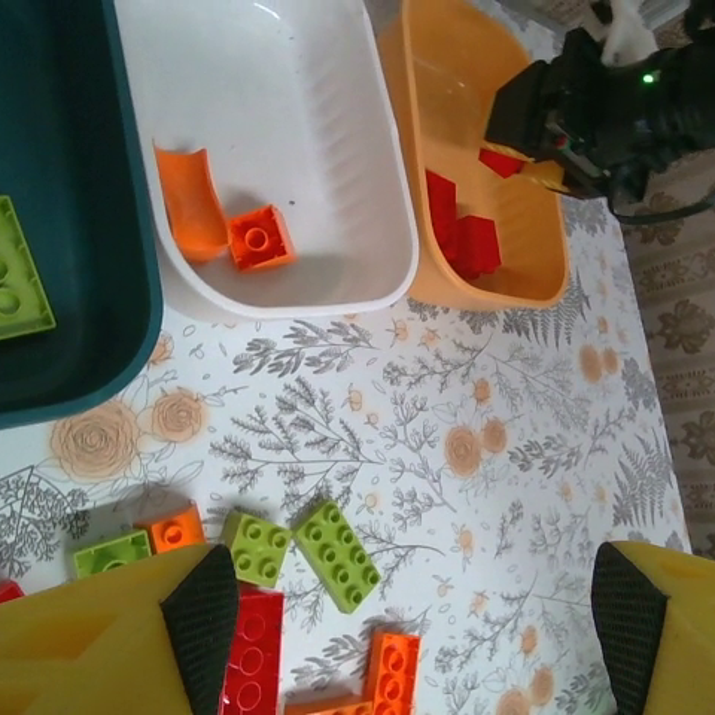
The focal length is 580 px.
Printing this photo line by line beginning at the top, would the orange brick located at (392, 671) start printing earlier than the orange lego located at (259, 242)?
No

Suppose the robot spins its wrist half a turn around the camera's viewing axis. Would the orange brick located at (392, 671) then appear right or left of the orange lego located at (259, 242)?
Left

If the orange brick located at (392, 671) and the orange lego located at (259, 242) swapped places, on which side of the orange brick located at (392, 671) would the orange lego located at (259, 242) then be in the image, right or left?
Right

